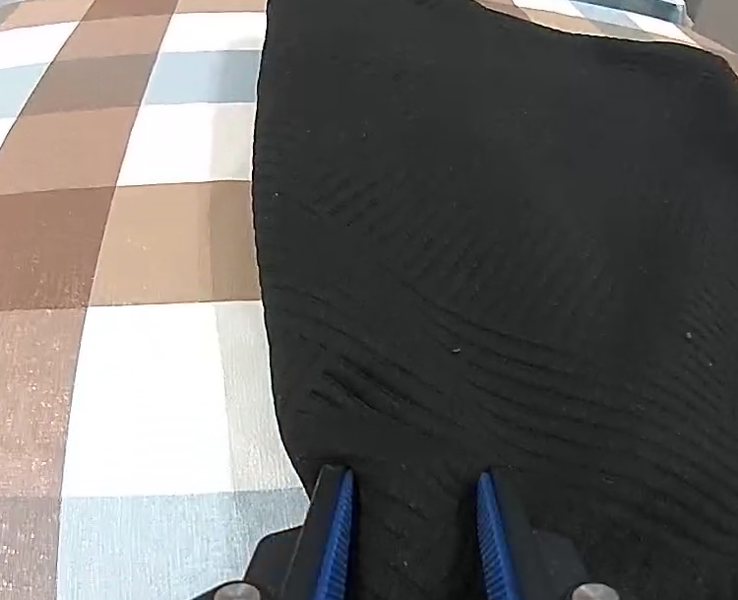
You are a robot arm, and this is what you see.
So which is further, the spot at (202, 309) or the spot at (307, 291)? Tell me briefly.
The spot at (202, 309) is deeper.
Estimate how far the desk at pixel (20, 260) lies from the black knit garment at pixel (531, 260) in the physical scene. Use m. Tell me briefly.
Approximately 0.190 m.
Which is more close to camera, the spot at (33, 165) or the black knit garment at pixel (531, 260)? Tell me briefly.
The black knit garment at pixel (531, 260) is the nearer one.
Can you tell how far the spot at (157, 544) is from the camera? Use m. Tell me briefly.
I'd estimate 0.147 m.
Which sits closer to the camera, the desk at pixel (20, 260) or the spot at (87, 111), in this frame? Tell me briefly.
Closer: the desk at pixel (20, 260)
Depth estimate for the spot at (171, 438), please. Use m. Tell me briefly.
0.170 m or so.
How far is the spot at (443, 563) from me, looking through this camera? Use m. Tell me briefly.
0.114 m or so.
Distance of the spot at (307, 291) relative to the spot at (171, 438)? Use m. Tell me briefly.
About 0.061 m.
